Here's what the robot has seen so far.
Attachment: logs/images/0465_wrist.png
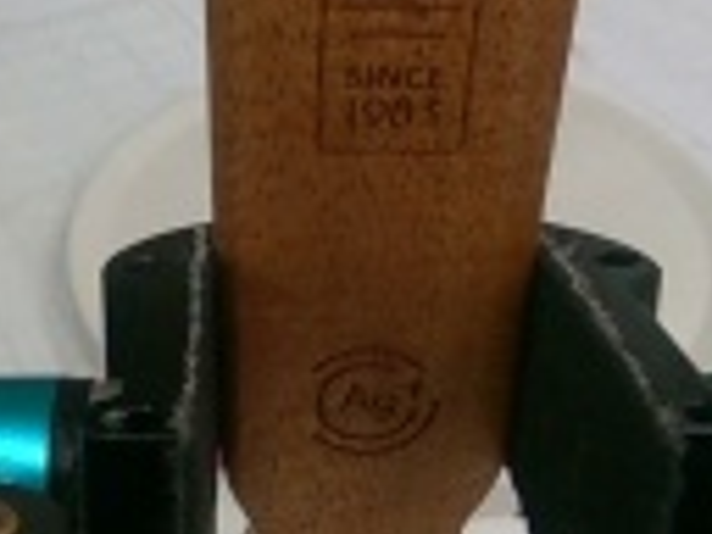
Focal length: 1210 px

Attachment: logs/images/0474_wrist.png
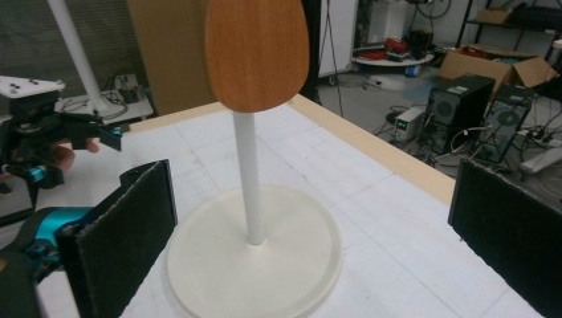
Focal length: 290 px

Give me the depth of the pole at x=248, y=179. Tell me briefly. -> Estimated at 28.8 centimeters.
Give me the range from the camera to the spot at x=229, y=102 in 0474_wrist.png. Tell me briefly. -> About 20.2 centimeters.
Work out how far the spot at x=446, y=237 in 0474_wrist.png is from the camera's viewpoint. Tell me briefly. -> That's 35.7 centimeters.
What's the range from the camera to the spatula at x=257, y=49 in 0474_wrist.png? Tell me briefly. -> Looks like 19.3 centimeters.
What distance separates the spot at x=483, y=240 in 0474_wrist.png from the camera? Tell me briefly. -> Estimated at 7.7 centimeters.
